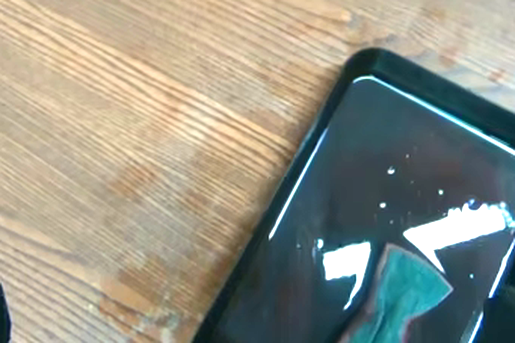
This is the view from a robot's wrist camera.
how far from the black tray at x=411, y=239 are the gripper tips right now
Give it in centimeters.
30.7 centimeters
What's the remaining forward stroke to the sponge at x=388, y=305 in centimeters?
20.0 centimeters
